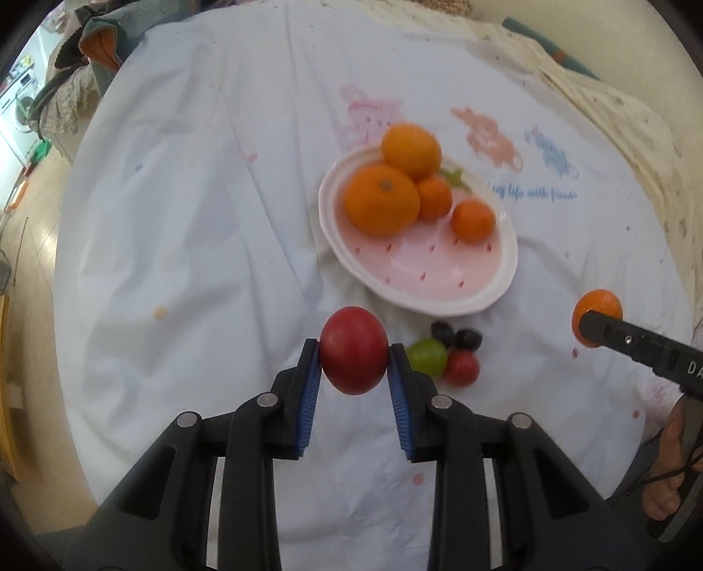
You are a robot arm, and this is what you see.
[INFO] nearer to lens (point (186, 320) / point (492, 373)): point (186, 320)
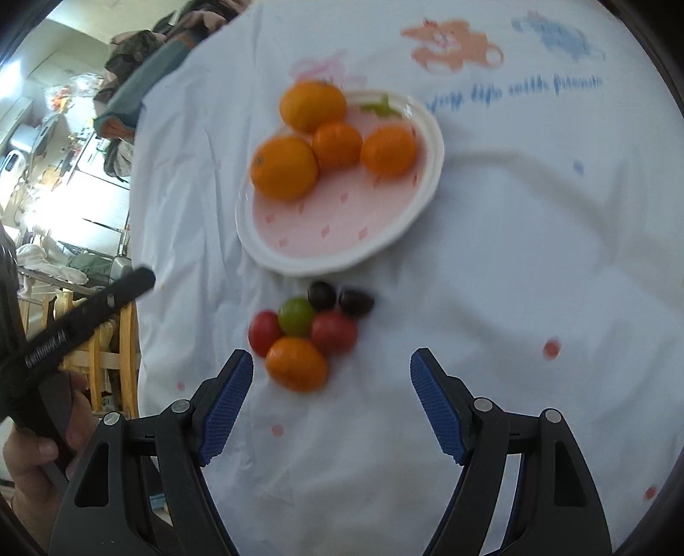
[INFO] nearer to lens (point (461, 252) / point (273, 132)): point (461, 252)
